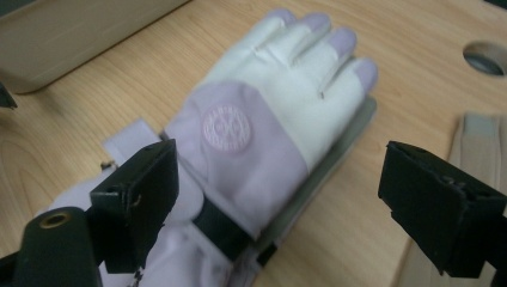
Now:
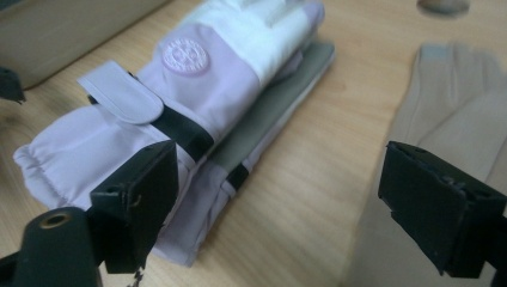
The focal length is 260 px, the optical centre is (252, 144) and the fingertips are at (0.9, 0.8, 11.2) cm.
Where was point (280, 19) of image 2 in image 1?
[331, 84]
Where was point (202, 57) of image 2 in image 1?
[245, 130]
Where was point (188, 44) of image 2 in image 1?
[231, 113]
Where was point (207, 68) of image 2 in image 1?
[249, 144]
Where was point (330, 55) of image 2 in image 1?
[371, 115]
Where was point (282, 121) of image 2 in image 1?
[316, 190]
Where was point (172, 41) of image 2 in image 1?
[214, 109]
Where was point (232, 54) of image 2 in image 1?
[279, 129]
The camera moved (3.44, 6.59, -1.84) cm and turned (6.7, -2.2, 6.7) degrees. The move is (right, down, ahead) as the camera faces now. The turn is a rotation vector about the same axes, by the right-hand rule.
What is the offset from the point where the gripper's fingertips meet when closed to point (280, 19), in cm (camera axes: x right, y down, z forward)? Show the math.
Match in image 1: (331, 84)
Lens distortion: small
Corrected for the turn = (331, 84) rotated by (-6.7, 2.2, -6.7) degrees = (334, 106)
Disparity in y = 106 - 19 = 87 px
Pixels from centre = 106 - 144 = -38 px
Depth = (focal length · move down - pixels from centre · move ahead) / disparity = (260 · 6.59 - (-38) · (-1.84)) / 87 = (1713.4 - 69.92) / 87 = 1643.48 / 87 = 18.9 cm
Right of the camera = (x - centre x) · depth / focal length = (280 - 252) · 18.9 / 260 = 2.0 cm
Down from the camera = (y - centre y) · depth / focal length = (19 - 144) · 18.9 / 260 = -9.1 cm
From the fingertips = (right, down, depth) - fingertips = (2.0, -9.1, 18.9) - (0.9, 0.8, 11.2) = (1.1, -9.9, 7.7) cm
Between the fingers? no
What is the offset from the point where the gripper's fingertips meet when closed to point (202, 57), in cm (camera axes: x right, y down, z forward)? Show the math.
Match in image 1: (245, 130)
Lens distortion: small
Corrected for the turn = (245, 130) rotated by (-6.7, 2.2, -6.7) degrees = (255, 161)
Disparity in y = 161 - 57 = 104 px
Pixels from centre = 161 - 144 = 17 px
Depth = (focal length · move down - pixels from centre · move ahead) / disparity = (260 · 6.59 - 17 · (-1.84)) / 104 = (1713.4 - (-31.28)) / 104 = 1744.68 / 104 = 16.8 cm
Right of the camera = (x - centre x) · depth / focal length = (202 - 252) · 16.8 / 260 = -3.2 cm
Down from the camera = (y - centre y) · depth / focal length = (57 - 144) · 16.8 / 260 = -5.6 cm
From the fingertips = (right, down, depth) - fingertips = (-3.2, -5.6, 16.8) - (0.9, 0.8, 11.2) = (-4.1, -6.4, 5.6) cm
Between the fingers? no
